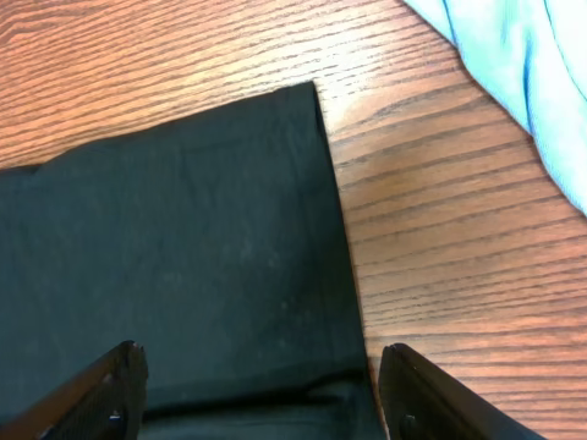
Query: Give the distance from the end effector fingertips to the light blue garment @ [560, 54]. Tell me briefly.
Result: Approximately 6.7 inches.
Query: How far must I push the gripper forward so the fingertips line up with the black fabric @ [160, 240]? Answer in a sentence.
Result: The black fabric @ [160, 240] is 5.0 inches ahead.
Query: Does the end effector need a leftward or rightward shift to align with the black fabric @ [160, 240]? Tell me briefly.
Result: Should be left.
